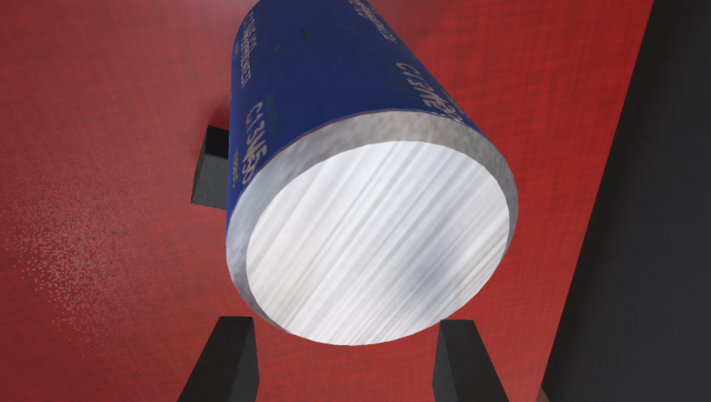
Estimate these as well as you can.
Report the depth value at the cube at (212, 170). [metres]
0.191 m
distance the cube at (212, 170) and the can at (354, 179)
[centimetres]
11.7 cm
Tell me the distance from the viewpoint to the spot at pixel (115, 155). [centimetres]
20.6 cm
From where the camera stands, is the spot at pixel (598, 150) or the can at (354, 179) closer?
the can at (354, 179)
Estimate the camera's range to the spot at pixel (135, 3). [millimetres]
173 mm
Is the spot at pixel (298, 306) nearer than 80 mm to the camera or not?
no
